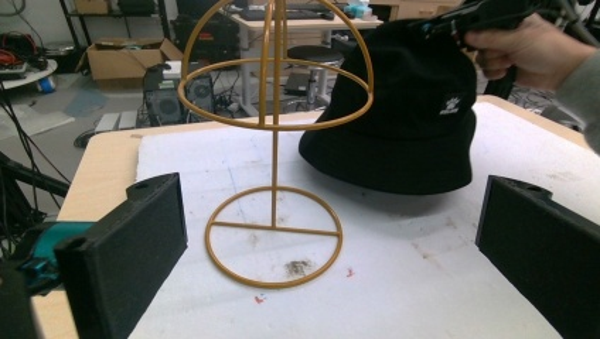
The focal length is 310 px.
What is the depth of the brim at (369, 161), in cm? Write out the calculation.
Actual size ≈ 19.9 cm
Endpoints: (315, 168), (468, 150)
Size in the image = √((468 − 315)² + (168 − 150)²) = 154 px
Distance from the camera = focal length × actual size ÷ size in the image = 310 × 19.9 ÷ 154 = 40.1 cm
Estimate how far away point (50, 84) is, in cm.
226.3
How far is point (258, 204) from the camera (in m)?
0.405
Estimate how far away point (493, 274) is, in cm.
33.0
